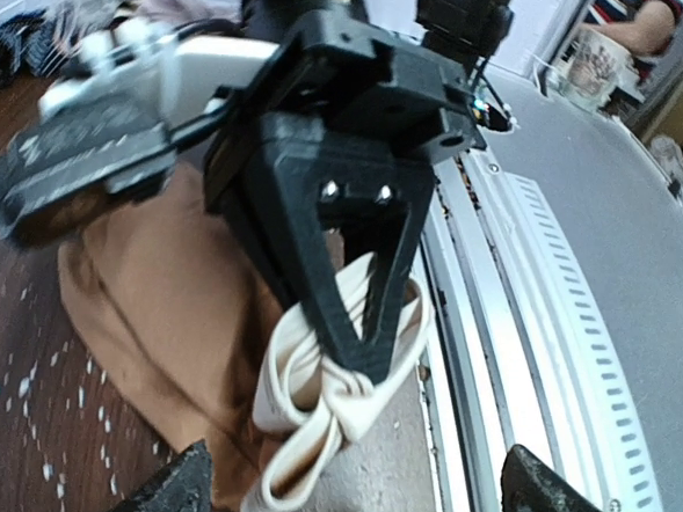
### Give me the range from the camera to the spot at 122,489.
~117 mm

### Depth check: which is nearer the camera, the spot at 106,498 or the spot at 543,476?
the spot at 543,476

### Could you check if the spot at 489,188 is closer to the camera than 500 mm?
yes

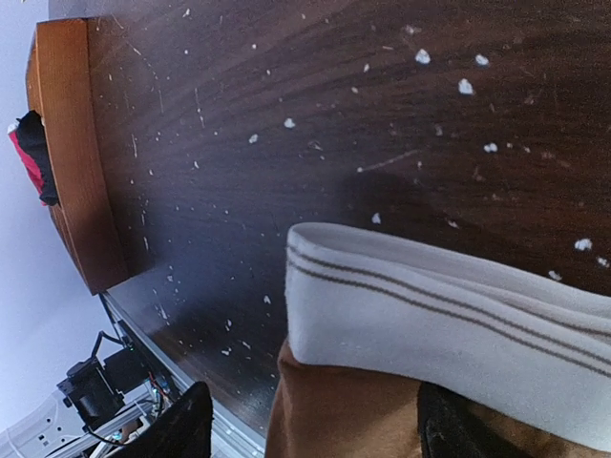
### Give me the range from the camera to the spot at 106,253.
~285 mm

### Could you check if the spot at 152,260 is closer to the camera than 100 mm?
no

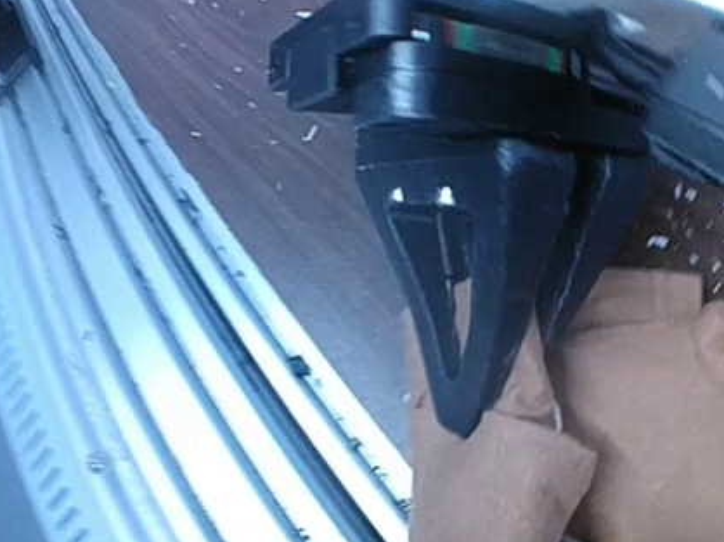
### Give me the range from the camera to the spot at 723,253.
~165 mm

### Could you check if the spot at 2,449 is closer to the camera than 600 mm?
yes

